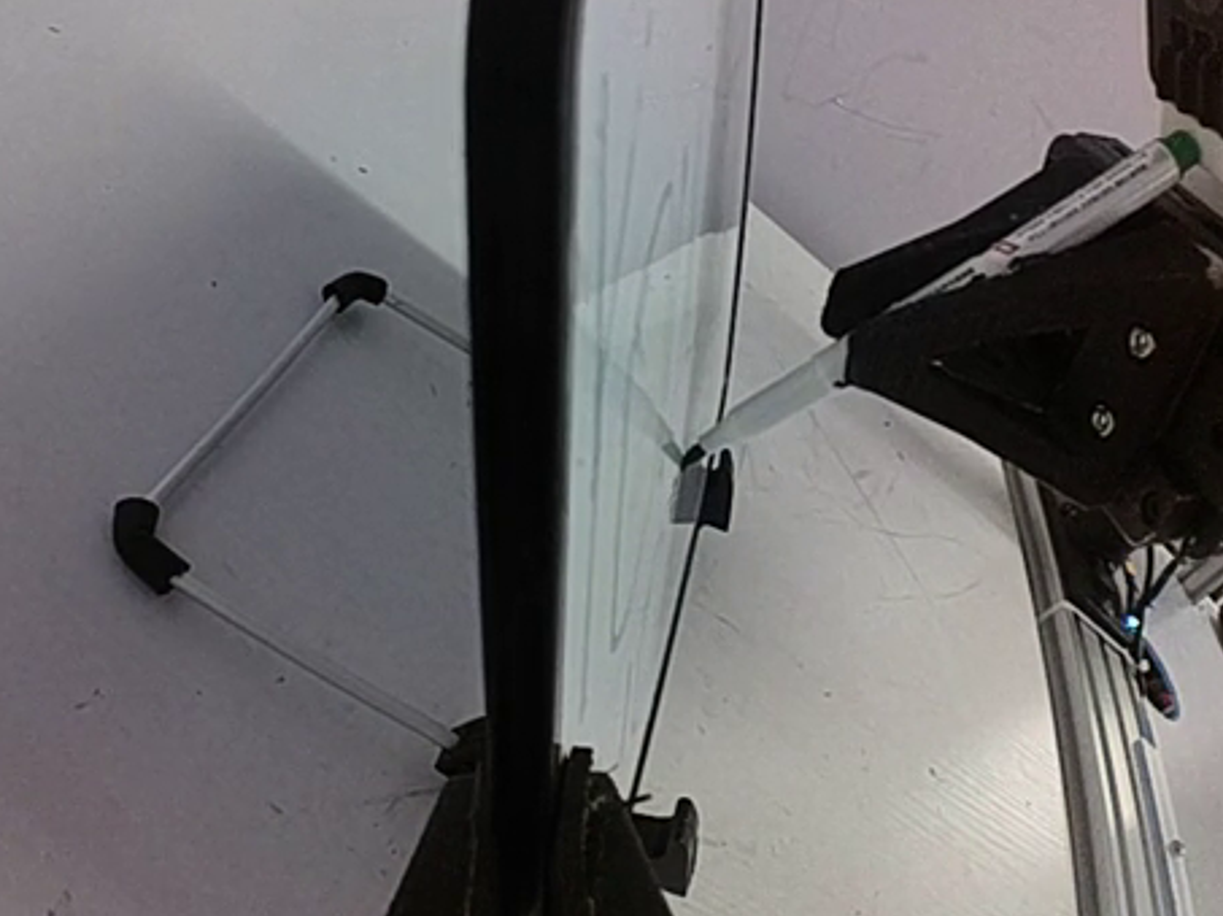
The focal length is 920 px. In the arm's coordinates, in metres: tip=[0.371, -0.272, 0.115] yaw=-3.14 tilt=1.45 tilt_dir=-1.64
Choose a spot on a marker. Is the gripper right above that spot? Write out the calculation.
Marker: at (1083, 212)
Where the gripper would land: (538, 802)
Offset right in the image ≈ 0.086 m
Offset up in the image ≈ 0.107 m
Image right, in the arm's axes = (cos(yaw), sin(yaw)) = (cos(-3.14), sin(-3.14)) = (-1.000, -0.002)
Image up, in the arm's axes = (-sin(yaw), cos(yaw)) = (0.002, -1.000)
Move = offset right × image right + offset up × image up = 0.086 × (-1.000, -0.002) + 0.107 × (0.002, -1.000) = (-0.086, -0.107) m
Target = tip + move = (0.371, -0.272) + (-0.086, -0.107) = (0.285, -0.379) m
Length of the move = √((-0.086)² + (-0.107)²) = 0.137 m
Lined up (within 0.02 m)? 0.137 ≥ 0.02, so no
